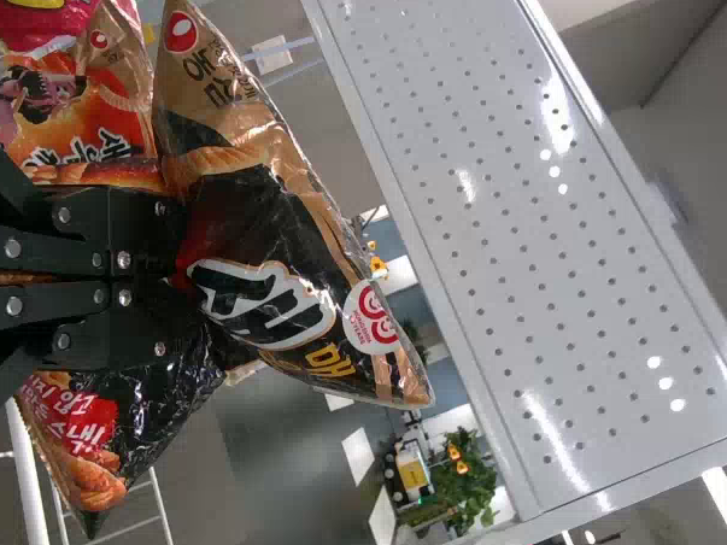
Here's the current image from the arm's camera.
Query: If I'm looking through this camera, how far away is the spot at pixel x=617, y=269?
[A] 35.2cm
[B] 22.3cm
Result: A
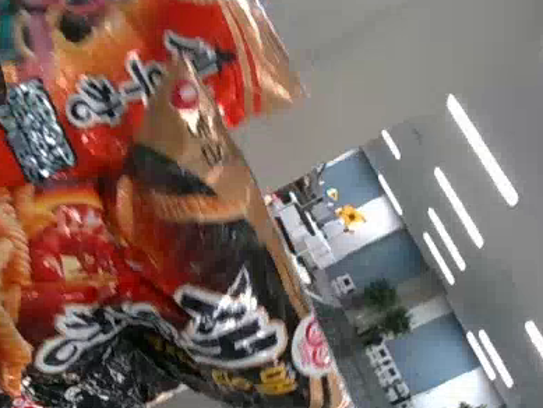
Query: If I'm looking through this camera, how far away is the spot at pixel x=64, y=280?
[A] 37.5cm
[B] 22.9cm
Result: B
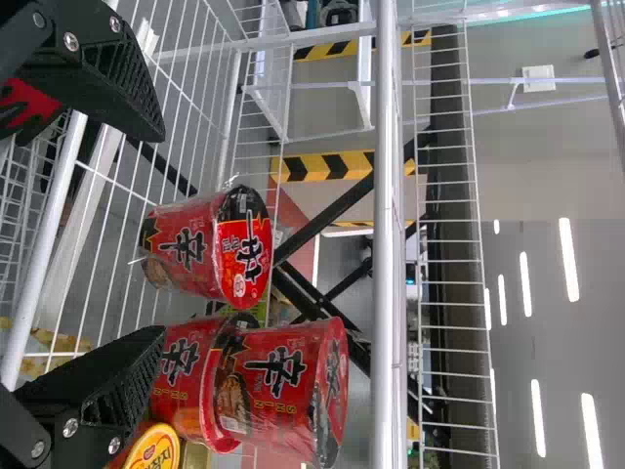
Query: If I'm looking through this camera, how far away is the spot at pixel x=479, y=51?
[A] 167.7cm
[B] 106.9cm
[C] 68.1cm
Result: A
